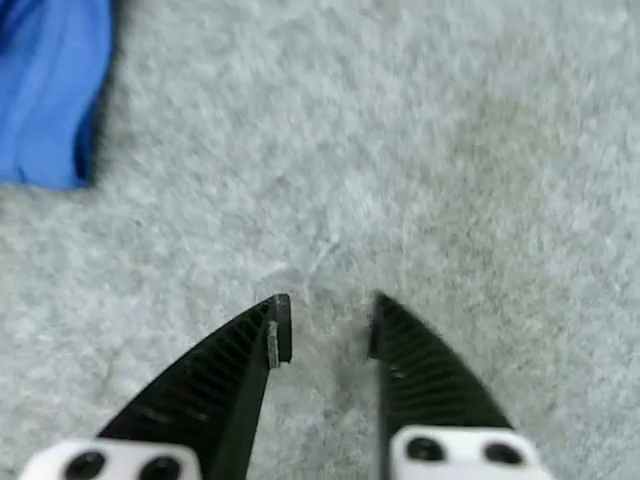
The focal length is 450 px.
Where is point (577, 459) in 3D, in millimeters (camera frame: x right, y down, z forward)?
(104, 87, 175)

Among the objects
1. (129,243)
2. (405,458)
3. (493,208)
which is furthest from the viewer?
(493,208)

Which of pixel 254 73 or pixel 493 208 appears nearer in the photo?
pixel 254 73

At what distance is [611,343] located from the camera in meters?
0.169

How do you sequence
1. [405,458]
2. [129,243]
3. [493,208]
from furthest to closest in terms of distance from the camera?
[493,208] → [129,243] → [405,458]

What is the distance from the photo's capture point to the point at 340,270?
139mm

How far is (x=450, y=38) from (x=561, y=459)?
0.158 m

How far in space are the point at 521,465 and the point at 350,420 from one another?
8.3cm

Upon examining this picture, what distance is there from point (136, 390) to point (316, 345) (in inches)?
2.11

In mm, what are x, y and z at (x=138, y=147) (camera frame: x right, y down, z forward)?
(-45, -23, 121)

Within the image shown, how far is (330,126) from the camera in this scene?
131 mm

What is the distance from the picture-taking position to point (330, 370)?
144mm

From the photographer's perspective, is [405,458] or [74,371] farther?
[74,371]

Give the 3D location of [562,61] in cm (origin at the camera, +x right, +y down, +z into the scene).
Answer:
(8.2, -5.5, 14.6)

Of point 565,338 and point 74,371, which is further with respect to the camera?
point 565,338

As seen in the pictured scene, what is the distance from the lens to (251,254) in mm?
132

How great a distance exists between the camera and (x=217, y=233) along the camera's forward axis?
0.422 feet

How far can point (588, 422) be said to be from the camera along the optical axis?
17.3cm

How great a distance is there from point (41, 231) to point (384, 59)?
0.105 m

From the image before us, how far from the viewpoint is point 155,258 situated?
12.6cm

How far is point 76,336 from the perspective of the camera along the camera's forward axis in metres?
0.124

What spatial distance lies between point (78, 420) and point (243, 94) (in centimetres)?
10.2

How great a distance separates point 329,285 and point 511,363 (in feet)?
0.243
